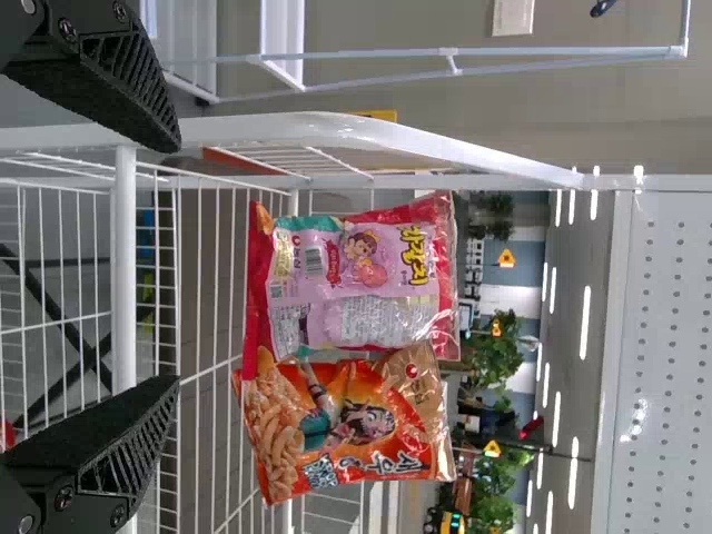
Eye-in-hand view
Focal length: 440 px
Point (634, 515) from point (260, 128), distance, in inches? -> The real-world distance between point (634, 515) and point (260, 128) is approximately 19.6 inches.
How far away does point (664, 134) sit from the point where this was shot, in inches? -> In camera coordinates, point (664, 134) has a depth of 52.6 inches.
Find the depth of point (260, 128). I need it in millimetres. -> The distance from the camera to point (260, 128) is 227 millimetres.
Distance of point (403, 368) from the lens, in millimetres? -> The z-distance from the camera to point (403, 368) is 437 millimetres.
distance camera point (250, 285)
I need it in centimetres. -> From the lens, point (250, 285) is about 42.3 centimetres away.
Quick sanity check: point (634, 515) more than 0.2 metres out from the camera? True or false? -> True
